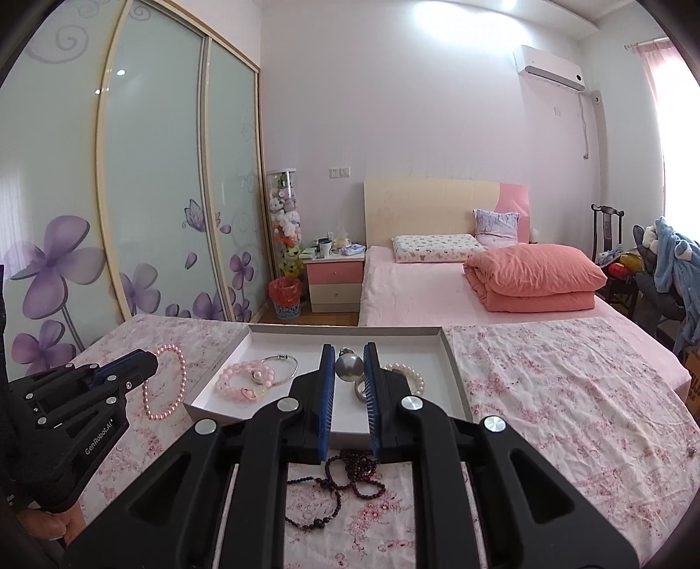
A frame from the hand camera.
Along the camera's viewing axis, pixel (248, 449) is 5 cm out.
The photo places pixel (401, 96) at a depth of 185 cm.
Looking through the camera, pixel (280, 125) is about 203 cm away.
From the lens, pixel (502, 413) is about 26 cm away.
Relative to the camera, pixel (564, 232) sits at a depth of 205 cm.
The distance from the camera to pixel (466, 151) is 195 cm.
